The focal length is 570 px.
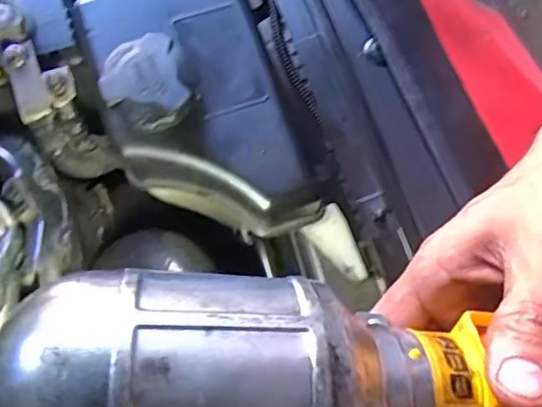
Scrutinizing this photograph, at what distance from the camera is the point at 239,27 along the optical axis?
1.074ft

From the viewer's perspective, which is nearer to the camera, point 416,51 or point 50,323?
point 50,323

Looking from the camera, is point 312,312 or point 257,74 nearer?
point 312,312

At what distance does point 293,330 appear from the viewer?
197 mm

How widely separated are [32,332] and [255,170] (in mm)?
151

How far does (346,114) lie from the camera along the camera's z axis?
0.32m

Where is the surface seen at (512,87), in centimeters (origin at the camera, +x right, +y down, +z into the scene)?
(15.0, -7.3, 36.1)

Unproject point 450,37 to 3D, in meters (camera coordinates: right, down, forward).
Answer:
(0.109, -0.102, 0.349)

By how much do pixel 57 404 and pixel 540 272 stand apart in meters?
0.18

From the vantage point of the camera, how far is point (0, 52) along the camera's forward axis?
0.36 m

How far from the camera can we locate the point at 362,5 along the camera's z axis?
328mm

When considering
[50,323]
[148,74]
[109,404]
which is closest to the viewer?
[109,404]

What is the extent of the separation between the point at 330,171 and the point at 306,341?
156 mm

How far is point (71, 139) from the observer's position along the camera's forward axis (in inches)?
14.77

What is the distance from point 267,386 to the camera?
188 mm

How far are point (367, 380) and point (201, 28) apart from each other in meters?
0.22

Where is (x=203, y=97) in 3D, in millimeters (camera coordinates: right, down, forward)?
(-38, -59, 314)

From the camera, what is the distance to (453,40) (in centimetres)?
34.9

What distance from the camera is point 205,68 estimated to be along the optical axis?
31.8 centimetres

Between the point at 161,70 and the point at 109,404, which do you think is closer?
the point at 109,404

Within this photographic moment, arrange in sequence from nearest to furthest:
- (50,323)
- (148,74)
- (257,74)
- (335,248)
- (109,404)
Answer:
(109,404) → (50,323) → (148,74) → (257,74) → (335,248)

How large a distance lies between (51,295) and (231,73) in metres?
0.17

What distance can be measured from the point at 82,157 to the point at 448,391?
0.28m
